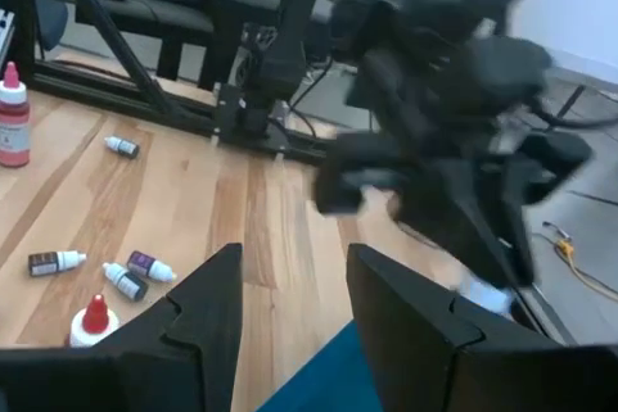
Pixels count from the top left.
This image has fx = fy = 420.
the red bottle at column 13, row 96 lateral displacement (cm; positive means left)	+26.4
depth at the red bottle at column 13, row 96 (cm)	43.5
